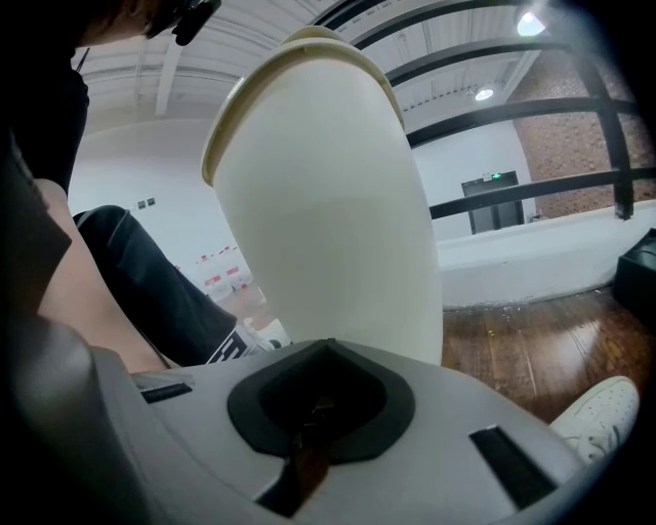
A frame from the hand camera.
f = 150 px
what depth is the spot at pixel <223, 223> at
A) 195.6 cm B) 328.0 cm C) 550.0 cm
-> A) 195.6 cm
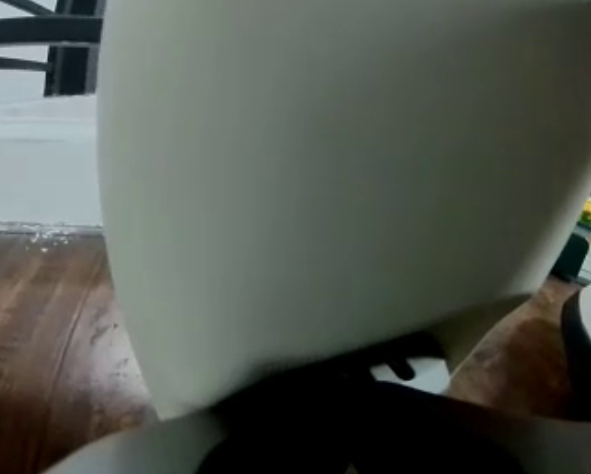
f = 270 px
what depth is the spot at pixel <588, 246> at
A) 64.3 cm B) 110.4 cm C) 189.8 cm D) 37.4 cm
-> D) 37.4 cm
